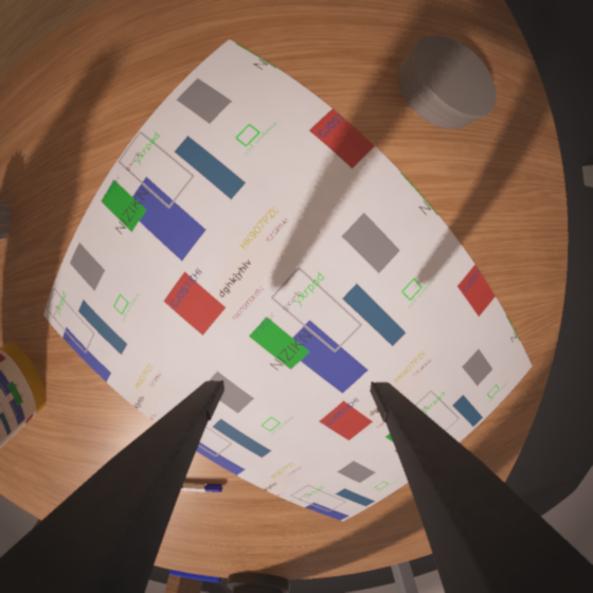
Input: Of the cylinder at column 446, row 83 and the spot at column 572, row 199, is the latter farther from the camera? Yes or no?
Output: yes
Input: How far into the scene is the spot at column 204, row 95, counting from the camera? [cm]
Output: around 10.6 cm
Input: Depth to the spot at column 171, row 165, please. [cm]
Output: around 11.4 cm
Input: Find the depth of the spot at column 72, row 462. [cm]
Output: around 17.0 cm
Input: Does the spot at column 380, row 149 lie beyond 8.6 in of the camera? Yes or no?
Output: no
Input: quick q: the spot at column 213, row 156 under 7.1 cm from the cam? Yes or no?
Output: no
